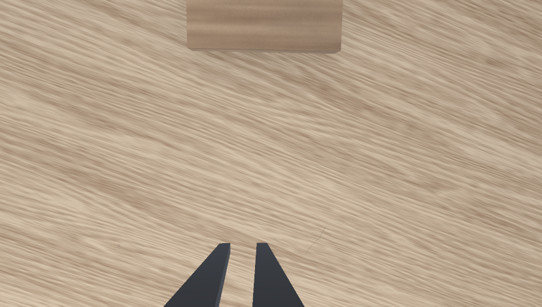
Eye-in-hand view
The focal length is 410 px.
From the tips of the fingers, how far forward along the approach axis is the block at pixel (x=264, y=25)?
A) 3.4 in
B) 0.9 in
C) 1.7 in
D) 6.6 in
A) 3.4 in
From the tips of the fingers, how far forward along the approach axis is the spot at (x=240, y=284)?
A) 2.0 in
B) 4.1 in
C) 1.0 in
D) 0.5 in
B) 4.1 in
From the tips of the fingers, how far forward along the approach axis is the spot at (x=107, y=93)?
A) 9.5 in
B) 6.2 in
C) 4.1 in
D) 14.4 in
C) 4.1 in
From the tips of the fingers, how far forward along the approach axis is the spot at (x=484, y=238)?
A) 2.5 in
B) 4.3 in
B) 4.3 in
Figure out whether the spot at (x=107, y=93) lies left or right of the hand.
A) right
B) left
B) left
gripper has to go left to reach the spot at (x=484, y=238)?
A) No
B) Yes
A) No
